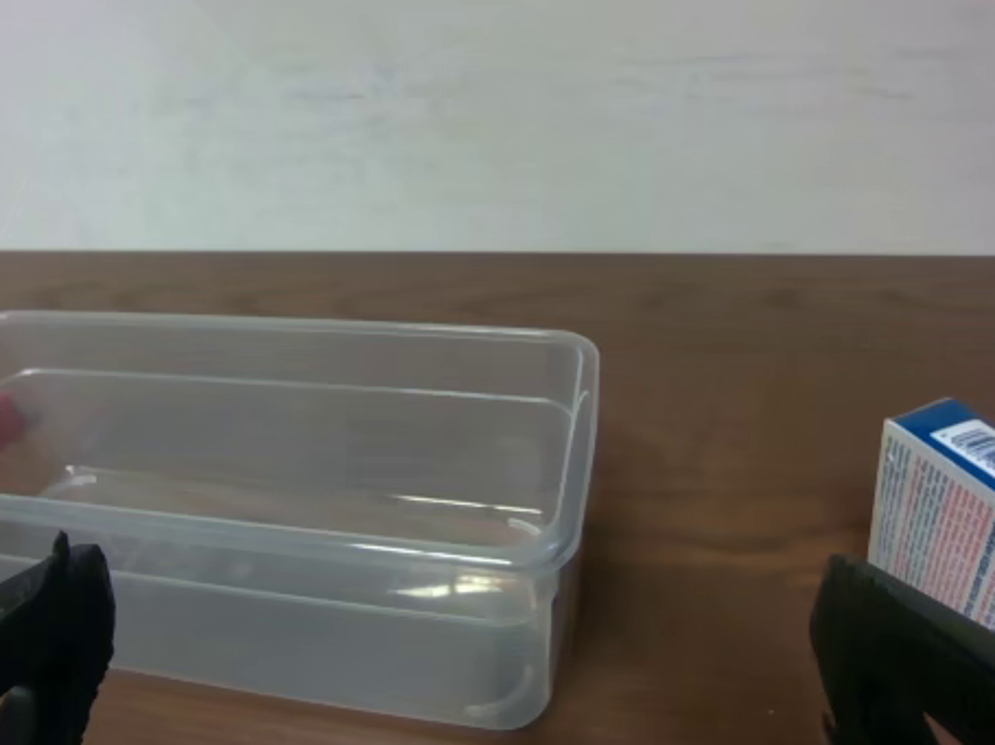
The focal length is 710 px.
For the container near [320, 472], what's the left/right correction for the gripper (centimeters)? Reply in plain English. Measured sideways from the fingers, the position of the container near [320, 472] is 7.3 cm left.
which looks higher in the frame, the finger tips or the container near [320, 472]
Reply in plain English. In the frame, the container near [320, 472] appears higher than the finger tips.
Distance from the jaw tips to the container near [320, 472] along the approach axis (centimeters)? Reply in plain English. Counting only the direction the gripper points, the container near [320, 472] is ahead of the jaw tips by 22.8 cm.
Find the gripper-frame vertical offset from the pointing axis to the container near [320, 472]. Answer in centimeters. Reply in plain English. For the arm to point straight at the container near [320, 472], its up/down shift in the gripper's frame is 13.5 cm down.
